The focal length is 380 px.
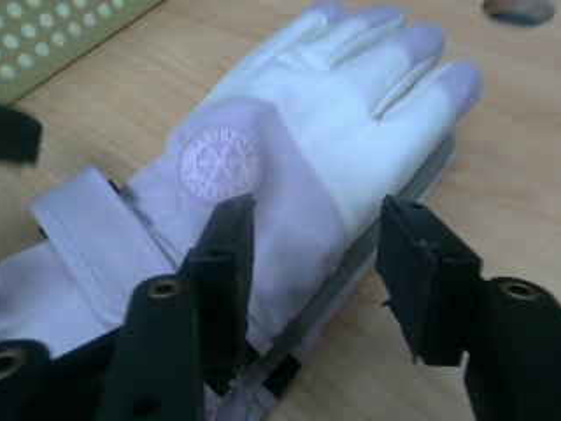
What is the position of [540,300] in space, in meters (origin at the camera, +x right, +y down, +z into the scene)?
(0.045, 0.016, 0.065)

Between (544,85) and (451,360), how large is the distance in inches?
9.36

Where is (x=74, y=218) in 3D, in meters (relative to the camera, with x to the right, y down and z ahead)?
(-0.070, 0.003, 0.130)

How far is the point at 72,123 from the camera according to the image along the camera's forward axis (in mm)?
270

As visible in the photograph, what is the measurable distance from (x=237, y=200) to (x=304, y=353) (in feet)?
0.313

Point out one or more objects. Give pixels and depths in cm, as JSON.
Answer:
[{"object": "strap", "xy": [97, 234], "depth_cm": 12.6}, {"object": "round embossed badge", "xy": [220, 167], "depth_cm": 13.1}]

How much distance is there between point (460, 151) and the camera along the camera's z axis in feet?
0.720

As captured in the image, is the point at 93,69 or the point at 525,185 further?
the point at 93,69

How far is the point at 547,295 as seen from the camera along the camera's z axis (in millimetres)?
67

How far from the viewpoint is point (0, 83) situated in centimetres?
27.6

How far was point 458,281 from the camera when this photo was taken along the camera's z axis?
0.235ft

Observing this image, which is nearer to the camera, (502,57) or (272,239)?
(272,239)

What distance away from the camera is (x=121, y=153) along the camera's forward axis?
9.79 inches

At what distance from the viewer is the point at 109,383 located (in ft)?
0.160

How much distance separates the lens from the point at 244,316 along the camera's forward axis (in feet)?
0.267

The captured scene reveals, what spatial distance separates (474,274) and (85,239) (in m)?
0.114

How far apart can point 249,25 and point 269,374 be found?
27.2cm
